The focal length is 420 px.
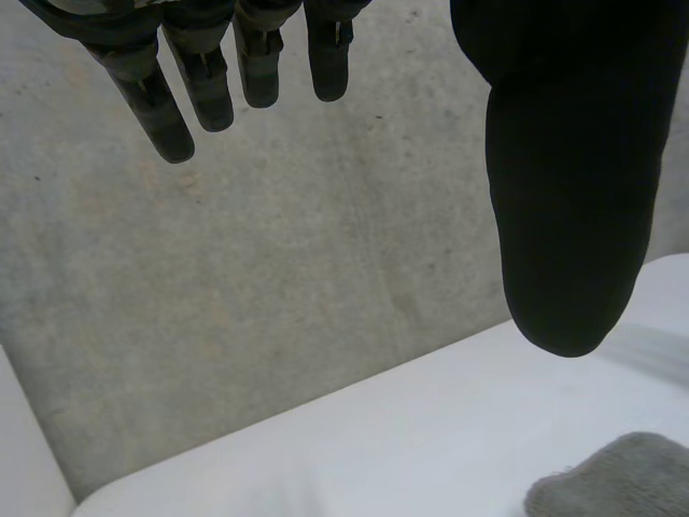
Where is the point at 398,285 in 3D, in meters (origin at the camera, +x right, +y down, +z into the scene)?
(0.094, 0.042, 0.751)

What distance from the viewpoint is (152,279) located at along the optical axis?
650 mm

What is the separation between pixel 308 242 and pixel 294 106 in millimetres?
220

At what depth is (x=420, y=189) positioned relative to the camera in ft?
2.44

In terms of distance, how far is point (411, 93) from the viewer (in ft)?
2.36

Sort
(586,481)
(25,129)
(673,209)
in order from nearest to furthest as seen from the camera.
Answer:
1. (586,481)
2. (25,129)
3. (673,209)

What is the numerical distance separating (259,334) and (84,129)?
1.318 feet

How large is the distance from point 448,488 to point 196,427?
42.9 cm

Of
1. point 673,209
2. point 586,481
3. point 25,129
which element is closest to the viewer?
point 586,481

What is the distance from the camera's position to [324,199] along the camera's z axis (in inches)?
27.65

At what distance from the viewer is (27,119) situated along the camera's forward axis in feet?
1.93

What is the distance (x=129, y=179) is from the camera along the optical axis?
0.63 meters

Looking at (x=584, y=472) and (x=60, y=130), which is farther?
(x=60, y=130)

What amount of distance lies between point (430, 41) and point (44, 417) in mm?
863

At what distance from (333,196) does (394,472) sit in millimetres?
421

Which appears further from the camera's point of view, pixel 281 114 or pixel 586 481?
pixel 281 114

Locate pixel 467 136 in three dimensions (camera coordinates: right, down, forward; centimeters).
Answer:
(21.8, -22.5, 75.4)

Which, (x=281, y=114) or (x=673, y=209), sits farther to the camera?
(x=673, y=209)

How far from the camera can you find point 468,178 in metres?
0.76

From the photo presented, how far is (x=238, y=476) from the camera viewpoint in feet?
1.93

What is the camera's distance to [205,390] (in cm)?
68.7

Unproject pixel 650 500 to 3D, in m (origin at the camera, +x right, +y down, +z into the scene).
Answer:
(0.266, 0.208, 0.366)

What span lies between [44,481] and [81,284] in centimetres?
28.1
